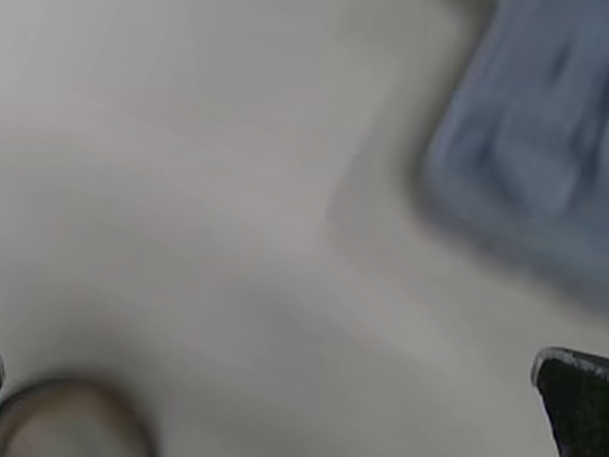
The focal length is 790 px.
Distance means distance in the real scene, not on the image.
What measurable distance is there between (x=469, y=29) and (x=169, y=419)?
0.161m

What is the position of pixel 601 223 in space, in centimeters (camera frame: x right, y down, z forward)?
(8.0, -0.1, 22.9)

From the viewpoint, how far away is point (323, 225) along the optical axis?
0.739 ft

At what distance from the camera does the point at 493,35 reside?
244 millimetres

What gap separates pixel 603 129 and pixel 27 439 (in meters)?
0.184

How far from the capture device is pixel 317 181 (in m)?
0.233

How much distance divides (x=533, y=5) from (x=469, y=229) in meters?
0.078

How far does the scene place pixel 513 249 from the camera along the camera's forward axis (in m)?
0.229

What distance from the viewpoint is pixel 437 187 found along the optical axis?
0.743ft

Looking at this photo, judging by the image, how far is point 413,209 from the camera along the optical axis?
0.764ft

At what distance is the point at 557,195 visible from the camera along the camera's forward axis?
22.9 cm

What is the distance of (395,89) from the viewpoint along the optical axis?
25.4cm

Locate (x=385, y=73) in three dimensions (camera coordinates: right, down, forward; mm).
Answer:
(24, -47, 257)

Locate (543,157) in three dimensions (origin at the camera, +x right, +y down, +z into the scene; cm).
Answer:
(6.6, -1.9, 23.5)

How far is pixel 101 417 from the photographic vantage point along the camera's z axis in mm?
185

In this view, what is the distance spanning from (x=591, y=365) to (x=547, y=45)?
0.591 ft
